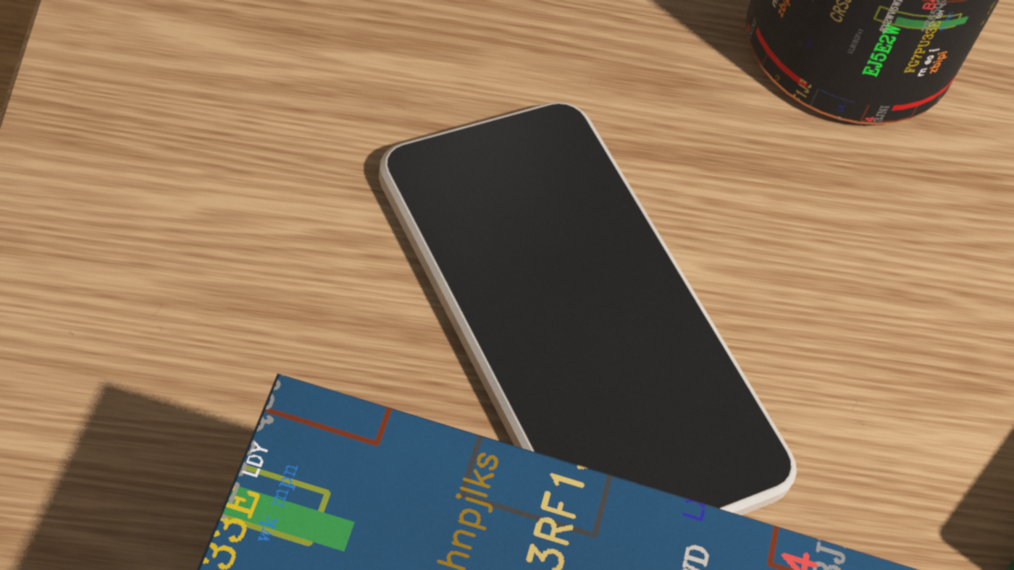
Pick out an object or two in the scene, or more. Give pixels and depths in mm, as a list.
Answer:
- phone (581, 309): 472 mm

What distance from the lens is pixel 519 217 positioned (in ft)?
1.599

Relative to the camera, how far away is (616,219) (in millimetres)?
492

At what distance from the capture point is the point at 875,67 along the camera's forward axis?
0.513m

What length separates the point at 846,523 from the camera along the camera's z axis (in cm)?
45.5

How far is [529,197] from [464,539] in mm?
152

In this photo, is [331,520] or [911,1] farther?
[911,1]

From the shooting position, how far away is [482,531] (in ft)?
1.213

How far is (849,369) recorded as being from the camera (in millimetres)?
484

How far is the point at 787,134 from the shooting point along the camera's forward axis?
533 millimetres

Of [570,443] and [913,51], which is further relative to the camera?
[913,51]

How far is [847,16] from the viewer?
1.642 ft

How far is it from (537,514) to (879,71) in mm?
216

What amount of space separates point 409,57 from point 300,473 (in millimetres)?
196

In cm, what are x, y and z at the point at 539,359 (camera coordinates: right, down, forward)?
(0.9, 2.1, 46.0)

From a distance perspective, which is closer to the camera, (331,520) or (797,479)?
(331,520)

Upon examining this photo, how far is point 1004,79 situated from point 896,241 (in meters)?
0.089

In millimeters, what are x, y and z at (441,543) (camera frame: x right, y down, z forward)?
(-15, 59, 366)
